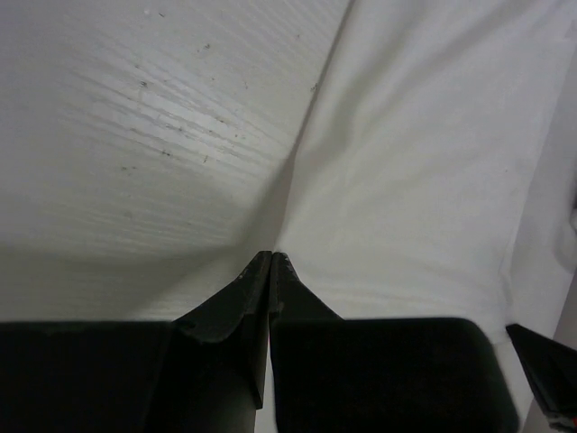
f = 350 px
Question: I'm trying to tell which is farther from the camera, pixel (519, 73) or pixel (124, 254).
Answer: Pixel (519, 73)

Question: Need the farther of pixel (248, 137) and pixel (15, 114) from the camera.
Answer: Pixel (248, 137)

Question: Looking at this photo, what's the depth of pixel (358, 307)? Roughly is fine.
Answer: About 227 millimetres

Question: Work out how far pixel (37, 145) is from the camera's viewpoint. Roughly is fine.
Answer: About 105 millimetres

